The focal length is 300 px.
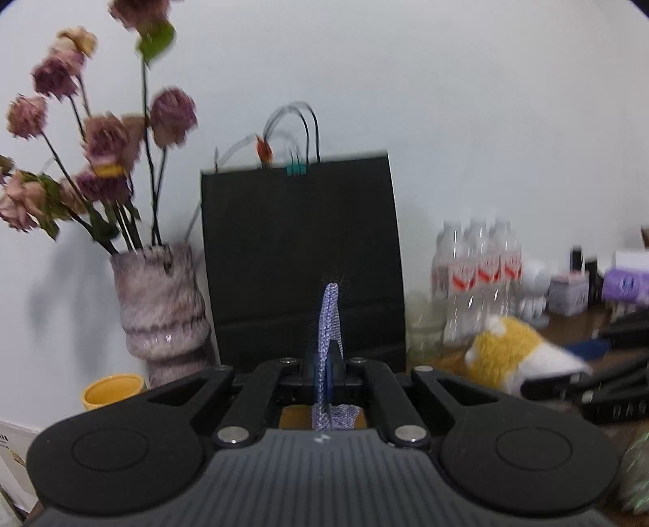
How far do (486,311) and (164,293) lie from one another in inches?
21.54

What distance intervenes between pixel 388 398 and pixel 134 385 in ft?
1.27

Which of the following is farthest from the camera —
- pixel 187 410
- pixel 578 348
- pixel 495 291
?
pixel 495 291

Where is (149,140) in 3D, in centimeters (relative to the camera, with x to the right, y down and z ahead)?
(-20.1, -15.2, 28.5)

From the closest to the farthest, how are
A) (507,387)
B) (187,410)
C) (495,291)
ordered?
1. (187,410)
2. (507,387)
3. (495,291)

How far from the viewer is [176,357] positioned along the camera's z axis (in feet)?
1.22

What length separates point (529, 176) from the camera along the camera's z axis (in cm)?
54.6

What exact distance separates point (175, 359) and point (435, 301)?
1.436 ft

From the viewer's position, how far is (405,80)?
0.48m

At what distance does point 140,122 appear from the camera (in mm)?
262

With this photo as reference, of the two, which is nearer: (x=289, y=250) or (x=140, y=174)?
(x=289, y=250)

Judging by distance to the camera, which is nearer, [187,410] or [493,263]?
[187,410]

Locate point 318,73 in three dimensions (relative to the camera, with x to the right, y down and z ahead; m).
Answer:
(-0.008, -0.352, 0.458)

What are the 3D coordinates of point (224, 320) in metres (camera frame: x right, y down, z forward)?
(-0.127, 0.063, 0.371)

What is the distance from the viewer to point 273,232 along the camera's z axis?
37.9cm

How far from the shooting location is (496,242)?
1.703ft

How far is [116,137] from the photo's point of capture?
0.24 m

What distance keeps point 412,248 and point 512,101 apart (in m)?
0.45

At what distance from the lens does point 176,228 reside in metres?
0.46

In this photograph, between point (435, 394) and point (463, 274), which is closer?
point (435, 394)

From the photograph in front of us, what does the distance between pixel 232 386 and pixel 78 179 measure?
306 mm

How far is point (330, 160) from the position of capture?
38.2 cm

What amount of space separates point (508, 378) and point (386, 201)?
270mm
